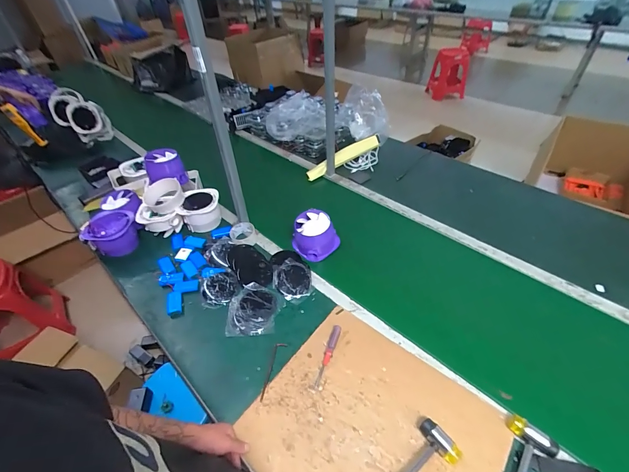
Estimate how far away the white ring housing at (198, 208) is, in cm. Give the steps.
Opposite edges: (176, 211), (220, 211)
True span ≈ 15.6 cm
Span in pixels = 220 − 176 = 44 px
Focal length ≈ 300 px
Depth = focal length × true span ÷ span in pixels = 300 × 15.6 ÷ 44 = 106.4 cm
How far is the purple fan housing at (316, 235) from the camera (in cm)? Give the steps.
Opposite edges: (316, 208), (316, 262)
True span ≈ 16.9 cm
Span in pixels = 262 − 208 = 54 px
Depth = focal length × true span ÷ span in pixels = 300 × 16.9 ÷ 54 = 93.9 cm
